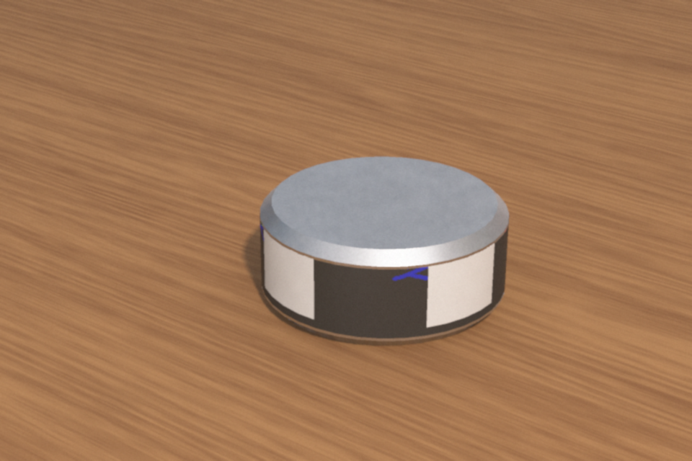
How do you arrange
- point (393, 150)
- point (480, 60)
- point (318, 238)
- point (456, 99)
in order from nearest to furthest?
point (318, 238), point (393, 150), point (456, 99), point (480, 60)

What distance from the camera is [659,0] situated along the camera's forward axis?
829mm

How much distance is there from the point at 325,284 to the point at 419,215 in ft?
0.138

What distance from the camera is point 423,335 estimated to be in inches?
18.22

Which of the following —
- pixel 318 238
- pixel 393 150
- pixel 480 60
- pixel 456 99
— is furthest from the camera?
pixel 480 60

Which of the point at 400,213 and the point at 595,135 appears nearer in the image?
the point at 400,213

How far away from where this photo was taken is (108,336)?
472 millimetres

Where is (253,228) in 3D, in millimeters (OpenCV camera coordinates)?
(-35, -1, 547)

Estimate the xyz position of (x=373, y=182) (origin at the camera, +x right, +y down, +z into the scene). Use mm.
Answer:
(10, -17, 500)

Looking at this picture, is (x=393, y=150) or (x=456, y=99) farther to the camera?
(x=456, y=99)

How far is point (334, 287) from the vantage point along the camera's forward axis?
0.457 meters

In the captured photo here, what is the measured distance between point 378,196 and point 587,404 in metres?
0.105

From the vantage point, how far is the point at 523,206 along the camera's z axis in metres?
0.567

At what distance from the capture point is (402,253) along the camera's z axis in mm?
452

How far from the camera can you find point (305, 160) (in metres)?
0.608

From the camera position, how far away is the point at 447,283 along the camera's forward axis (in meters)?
0.458

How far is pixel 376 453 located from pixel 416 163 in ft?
0.453

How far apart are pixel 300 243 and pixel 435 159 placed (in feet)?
0.533

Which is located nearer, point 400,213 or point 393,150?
point 400,213

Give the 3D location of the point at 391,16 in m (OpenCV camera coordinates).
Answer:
(0.025, -0.119, 0.797)

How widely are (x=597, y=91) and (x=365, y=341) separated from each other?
0.273m

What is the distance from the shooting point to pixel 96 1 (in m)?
0.822

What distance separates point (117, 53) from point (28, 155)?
13.9 cm
